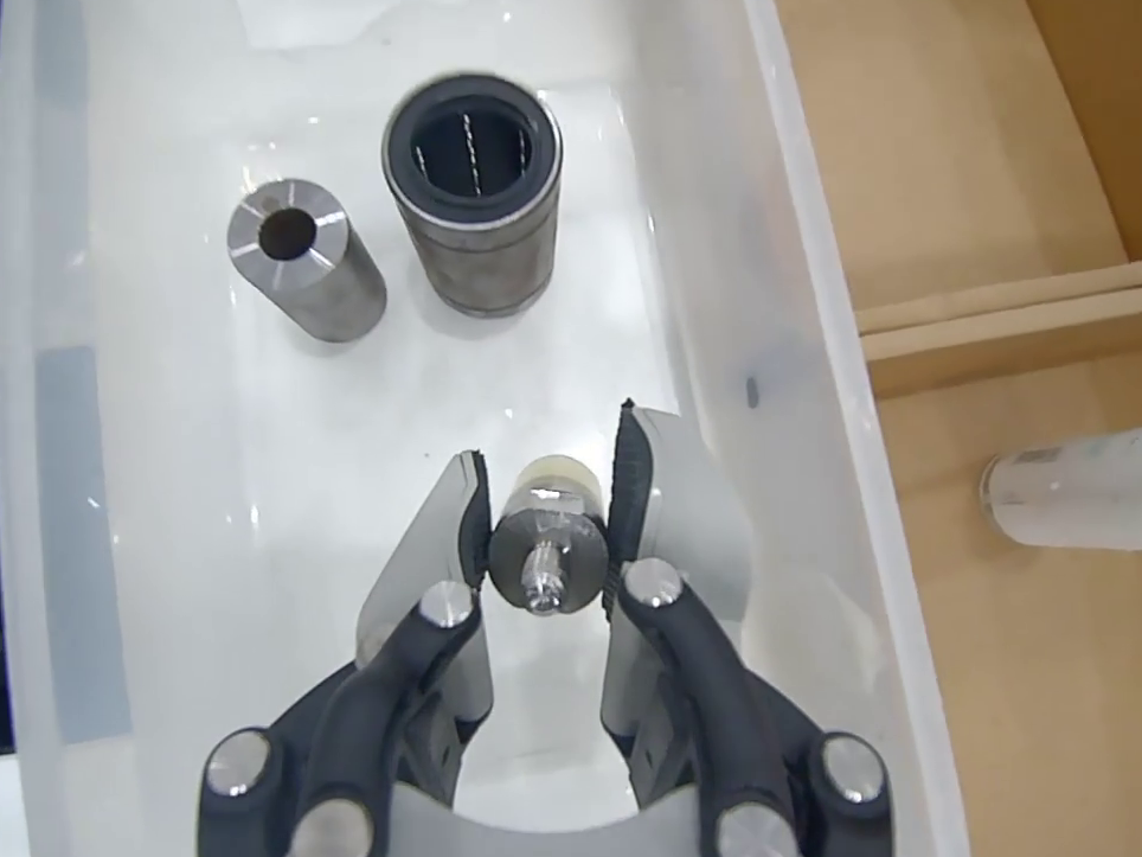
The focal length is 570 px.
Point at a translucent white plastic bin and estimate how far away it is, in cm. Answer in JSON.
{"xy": [213, 479], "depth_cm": 21.4}
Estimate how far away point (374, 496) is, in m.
0.217
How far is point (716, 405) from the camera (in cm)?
20.9
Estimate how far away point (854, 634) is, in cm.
13.8
